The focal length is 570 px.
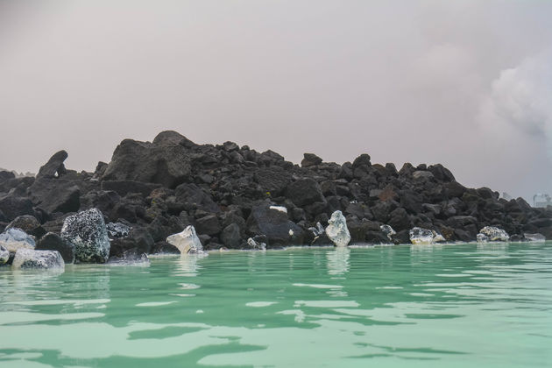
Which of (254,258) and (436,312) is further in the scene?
(254,258)

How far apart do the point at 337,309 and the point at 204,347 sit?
1.74 metres

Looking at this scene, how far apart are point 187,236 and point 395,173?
2212 centimetres

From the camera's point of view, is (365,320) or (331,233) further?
(331,233)

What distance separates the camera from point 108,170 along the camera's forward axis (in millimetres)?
25844

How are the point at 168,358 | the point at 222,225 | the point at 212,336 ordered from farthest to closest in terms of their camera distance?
the point at 222,225, the point at 212,336, the point at 168,358

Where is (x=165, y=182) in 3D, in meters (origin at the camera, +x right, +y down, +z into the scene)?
(-4.78, -0.06, 24.38)

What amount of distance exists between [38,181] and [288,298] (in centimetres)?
1922

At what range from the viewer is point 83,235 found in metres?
11.2

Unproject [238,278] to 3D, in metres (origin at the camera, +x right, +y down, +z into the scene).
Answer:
(-0.52, 1.32, 7.93)

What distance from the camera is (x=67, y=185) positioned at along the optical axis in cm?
2006

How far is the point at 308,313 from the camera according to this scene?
185 inches

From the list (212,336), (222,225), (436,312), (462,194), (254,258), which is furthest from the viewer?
(462,194)

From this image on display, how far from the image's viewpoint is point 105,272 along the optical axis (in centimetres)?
919

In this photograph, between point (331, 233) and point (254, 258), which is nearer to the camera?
point (254, 258)

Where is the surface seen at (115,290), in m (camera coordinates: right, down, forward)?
(-1.85, 1.23, 6.52)

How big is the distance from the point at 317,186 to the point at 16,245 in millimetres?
14675

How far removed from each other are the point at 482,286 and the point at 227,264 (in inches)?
209

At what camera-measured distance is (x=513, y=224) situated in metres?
30.1

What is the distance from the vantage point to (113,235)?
15242 mm

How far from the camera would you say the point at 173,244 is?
15086 millimetres

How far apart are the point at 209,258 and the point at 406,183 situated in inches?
838

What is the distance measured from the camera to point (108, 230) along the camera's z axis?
15406mm
